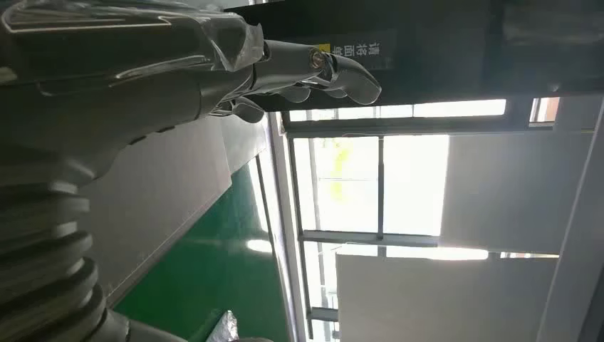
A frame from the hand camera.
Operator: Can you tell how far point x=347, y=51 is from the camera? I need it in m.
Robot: Estimated at 0.352 metres.
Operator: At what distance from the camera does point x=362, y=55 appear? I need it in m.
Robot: It's 0.350 metres away.
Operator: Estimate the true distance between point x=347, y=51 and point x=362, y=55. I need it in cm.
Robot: I'd say 1.8 centimetres.
